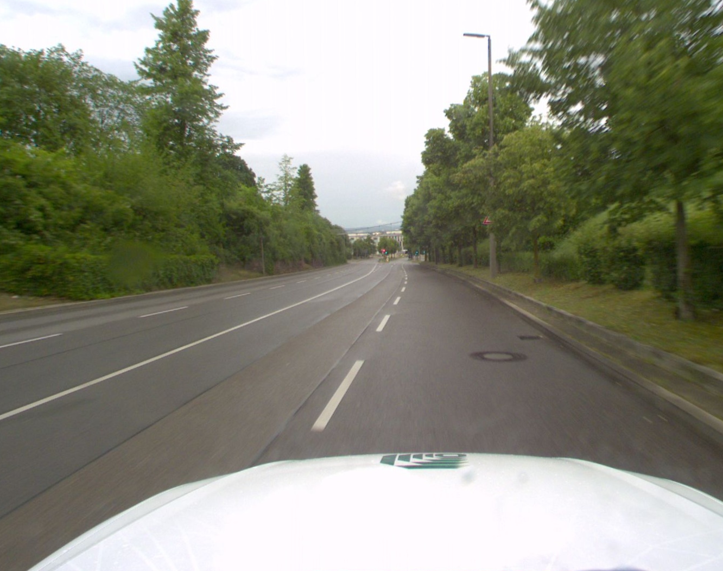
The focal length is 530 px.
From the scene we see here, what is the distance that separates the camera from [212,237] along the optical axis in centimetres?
3468

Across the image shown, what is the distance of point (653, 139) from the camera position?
5615mm

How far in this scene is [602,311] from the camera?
9.46 m

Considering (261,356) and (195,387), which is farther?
(261,356)

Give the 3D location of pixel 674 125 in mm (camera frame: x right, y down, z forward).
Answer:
(3459, -1733, 5361)

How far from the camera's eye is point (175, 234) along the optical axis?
26.6m

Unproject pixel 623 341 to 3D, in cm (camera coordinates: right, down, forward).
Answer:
(369, 77, 704)

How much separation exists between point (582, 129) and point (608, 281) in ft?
19.3

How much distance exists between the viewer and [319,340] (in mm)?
9827

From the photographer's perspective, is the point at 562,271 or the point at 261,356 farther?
the point at 562,271

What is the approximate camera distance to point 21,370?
7863 mm

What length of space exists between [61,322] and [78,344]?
146 inches

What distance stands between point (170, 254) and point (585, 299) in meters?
19.2

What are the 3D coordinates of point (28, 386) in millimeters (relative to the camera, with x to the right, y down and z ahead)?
(-3919, 1160, 6856)

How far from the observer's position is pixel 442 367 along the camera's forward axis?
23.7 ft

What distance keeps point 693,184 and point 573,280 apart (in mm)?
11080

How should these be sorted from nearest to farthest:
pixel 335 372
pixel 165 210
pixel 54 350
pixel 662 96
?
pixel 662 96 → pixel 335 372 → pixel 54 350 → pixel 165 210

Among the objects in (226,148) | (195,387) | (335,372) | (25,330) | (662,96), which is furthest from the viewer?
(226,148)

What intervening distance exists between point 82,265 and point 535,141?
604 inches

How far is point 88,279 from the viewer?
18568 mm

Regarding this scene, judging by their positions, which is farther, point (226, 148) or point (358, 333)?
point (226, 148)

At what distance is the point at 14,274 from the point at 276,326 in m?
10.2

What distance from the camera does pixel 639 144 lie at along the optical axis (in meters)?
5.74
